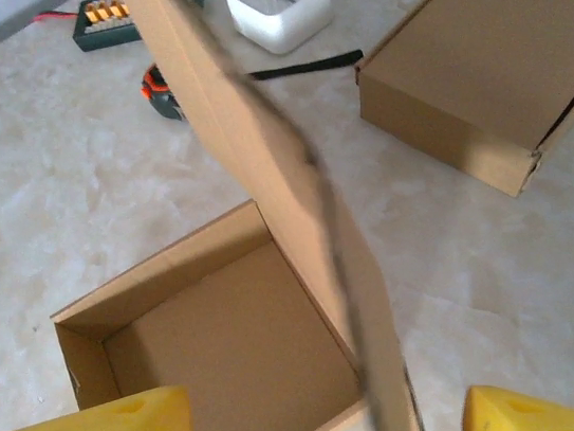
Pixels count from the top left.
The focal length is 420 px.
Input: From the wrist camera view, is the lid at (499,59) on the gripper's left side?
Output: No.
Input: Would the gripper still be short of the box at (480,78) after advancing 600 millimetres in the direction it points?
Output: No.
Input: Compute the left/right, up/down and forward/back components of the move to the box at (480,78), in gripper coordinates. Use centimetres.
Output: The gripper should go 11.3 centimetres right, 5.4 centimetres up and 25.4 centimetres forward.
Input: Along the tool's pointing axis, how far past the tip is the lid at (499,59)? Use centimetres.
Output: 26.6 centimetres.
